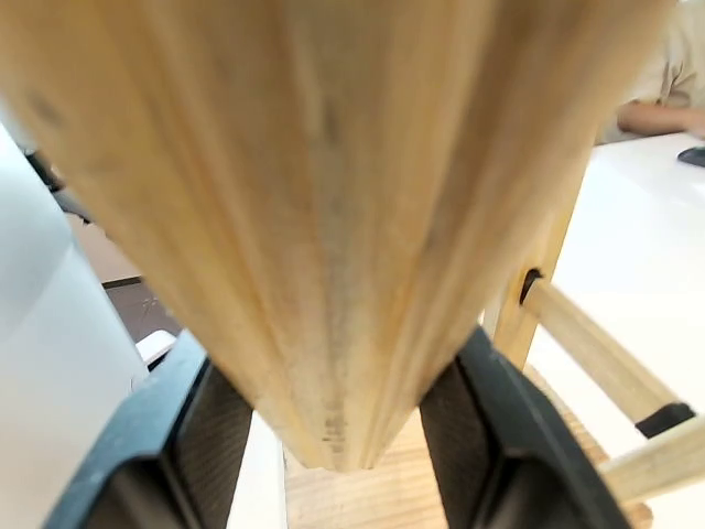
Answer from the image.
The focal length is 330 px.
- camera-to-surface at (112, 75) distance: 4.0 cm
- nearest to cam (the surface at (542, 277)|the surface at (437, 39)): the surface at (437, 39)
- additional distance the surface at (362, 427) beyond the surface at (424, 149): 3.8 cm
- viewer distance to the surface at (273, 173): 4.2 cm
